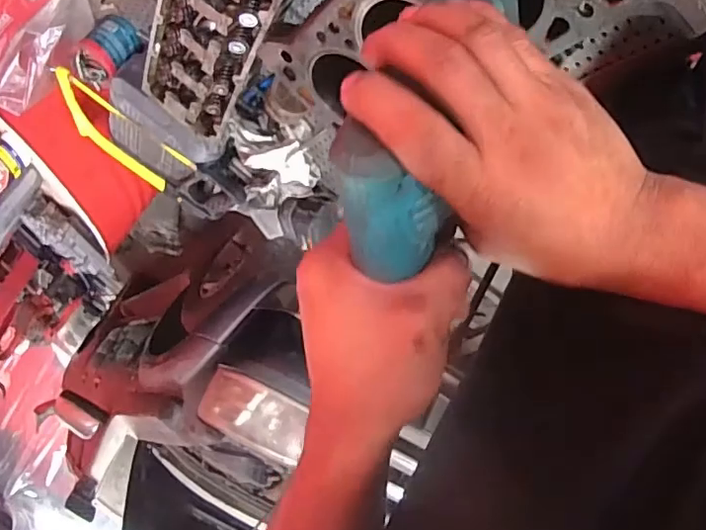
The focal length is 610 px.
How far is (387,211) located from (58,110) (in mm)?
1023

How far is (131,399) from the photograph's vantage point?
105.21 inches

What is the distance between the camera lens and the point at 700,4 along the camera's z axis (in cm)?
24.5

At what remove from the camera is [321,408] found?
27.9 centimetres

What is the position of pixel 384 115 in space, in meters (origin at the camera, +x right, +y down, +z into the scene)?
(0.011, -0.054, 0.218)

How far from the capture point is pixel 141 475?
2273mm

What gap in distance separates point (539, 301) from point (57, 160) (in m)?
1.080

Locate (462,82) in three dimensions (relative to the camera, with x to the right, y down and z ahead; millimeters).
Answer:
(40, -68, 219)

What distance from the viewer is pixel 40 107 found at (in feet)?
3.406

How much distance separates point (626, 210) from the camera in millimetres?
240

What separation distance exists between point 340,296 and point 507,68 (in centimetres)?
12.1

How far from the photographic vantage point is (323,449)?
27.7cm

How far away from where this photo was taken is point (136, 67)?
3.142 ft

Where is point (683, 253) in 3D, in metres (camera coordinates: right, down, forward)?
(0.139, -0.002, 0.232)

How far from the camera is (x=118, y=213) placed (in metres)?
1.241
